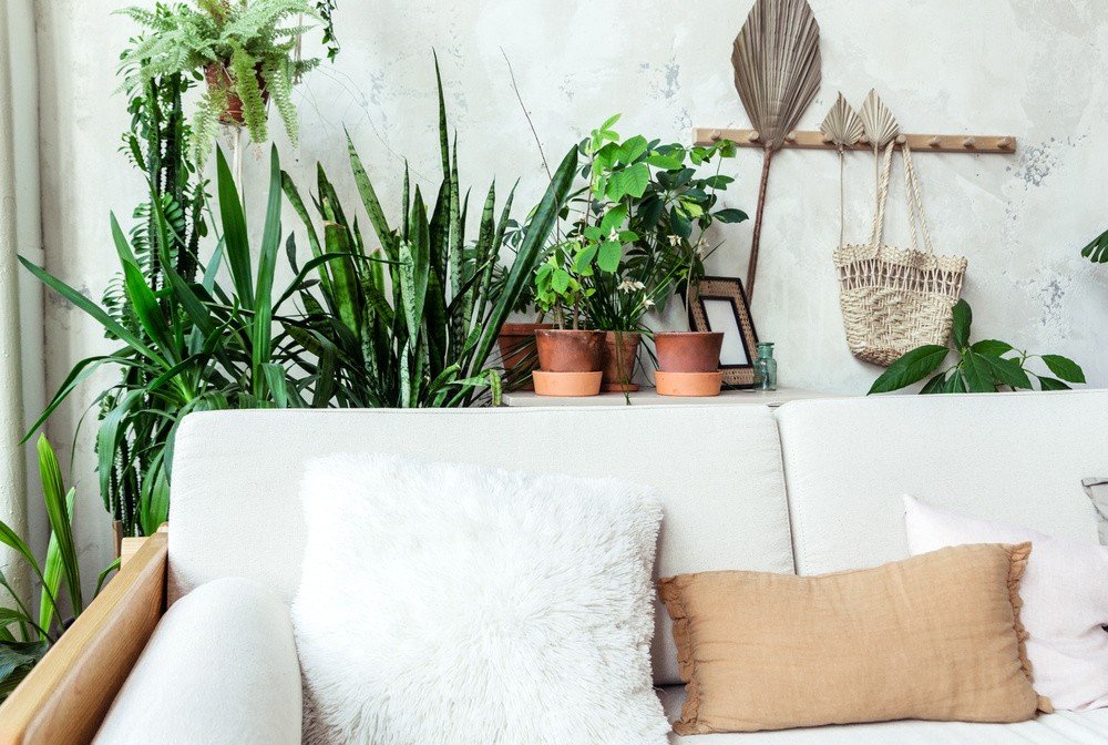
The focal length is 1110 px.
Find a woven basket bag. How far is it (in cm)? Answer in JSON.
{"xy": [896, 284], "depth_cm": 243.0}
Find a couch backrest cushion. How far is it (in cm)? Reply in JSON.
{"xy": [574, 439], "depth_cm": 159.5}
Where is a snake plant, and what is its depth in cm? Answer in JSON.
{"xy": [412, 288], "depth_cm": 192.1}
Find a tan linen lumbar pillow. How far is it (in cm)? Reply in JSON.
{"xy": [854, 643], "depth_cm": 144.9}
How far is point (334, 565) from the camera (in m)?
1.390
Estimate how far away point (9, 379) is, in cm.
196.7
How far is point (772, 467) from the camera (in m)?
1.646
